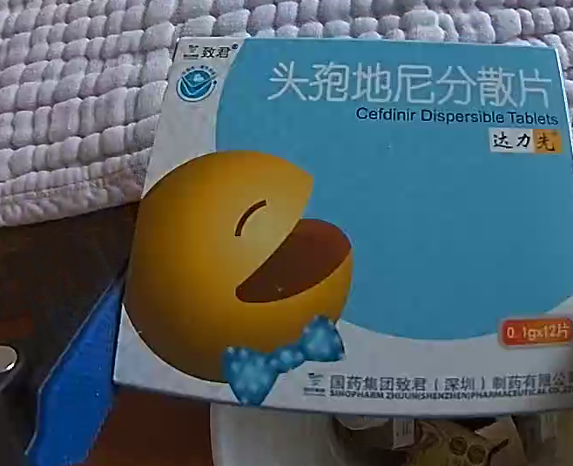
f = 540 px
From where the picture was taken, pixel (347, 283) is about 95 millimeters away.
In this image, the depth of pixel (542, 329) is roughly 88 millimeters.
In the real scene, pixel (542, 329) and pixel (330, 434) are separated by 307 millimeters, point to point.
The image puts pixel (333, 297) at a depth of 95 millimeters.
